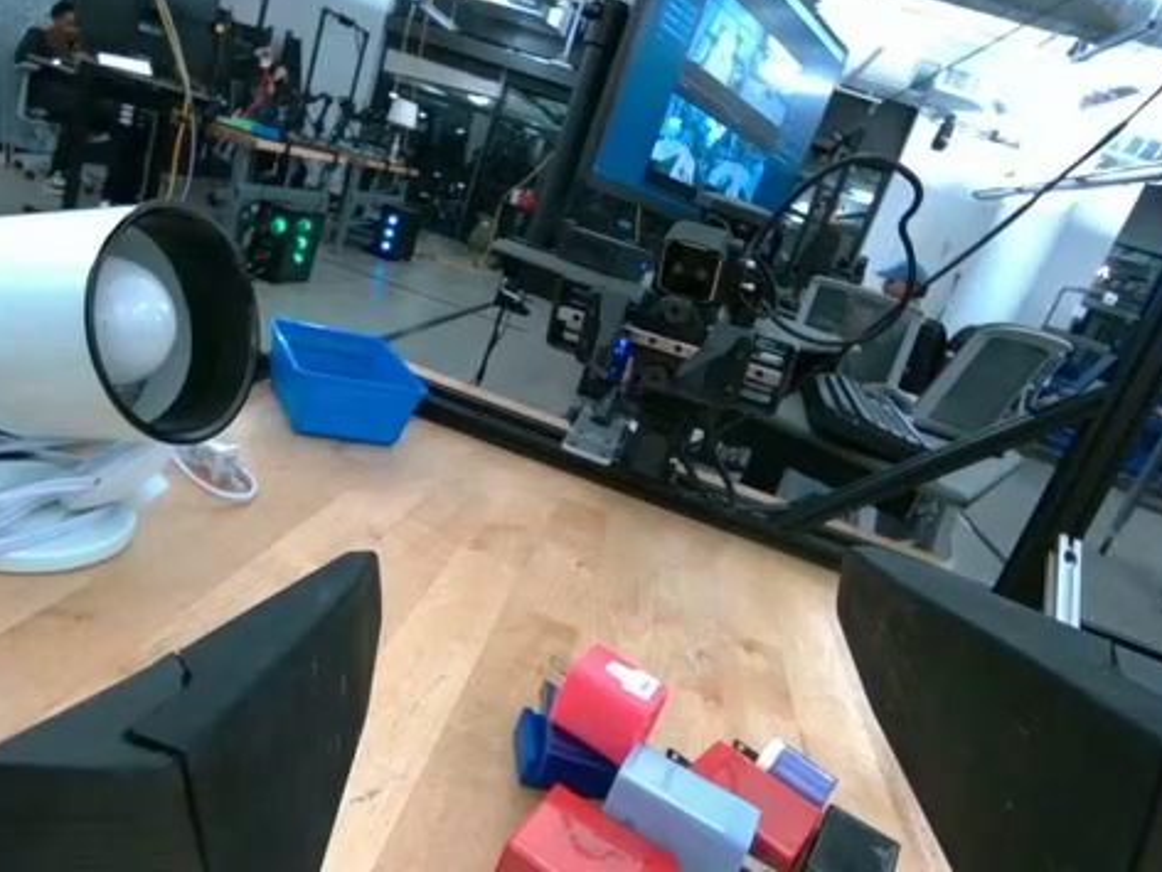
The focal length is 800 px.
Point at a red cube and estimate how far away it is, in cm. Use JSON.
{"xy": [611, 698], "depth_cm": 32.8}
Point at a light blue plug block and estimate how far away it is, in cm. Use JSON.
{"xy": [665, 801], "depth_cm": 30.4}
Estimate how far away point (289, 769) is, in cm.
7.7
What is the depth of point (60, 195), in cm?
355.8
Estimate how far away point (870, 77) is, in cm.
421.3
